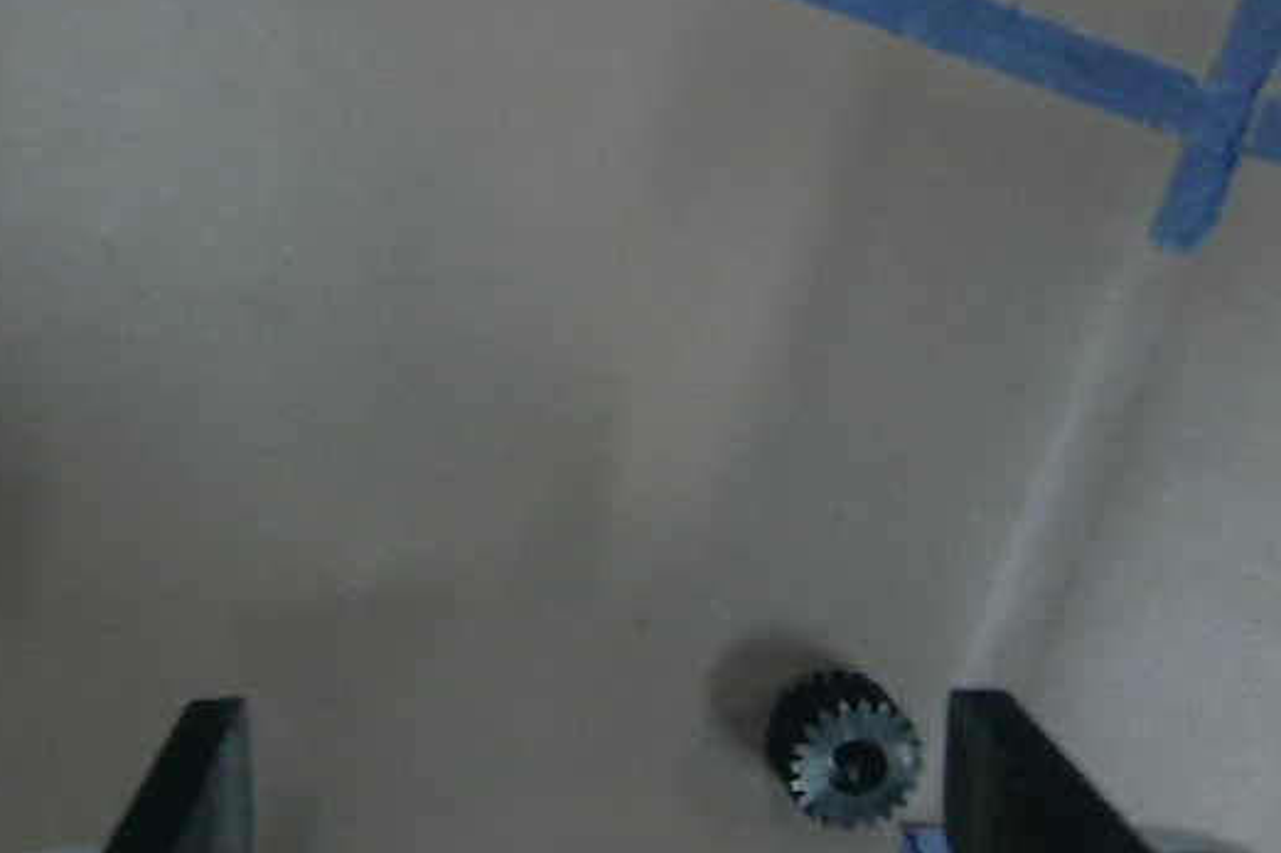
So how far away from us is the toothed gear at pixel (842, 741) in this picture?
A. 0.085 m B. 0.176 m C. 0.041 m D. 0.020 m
B
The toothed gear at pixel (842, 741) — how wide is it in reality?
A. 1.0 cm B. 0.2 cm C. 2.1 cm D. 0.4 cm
C
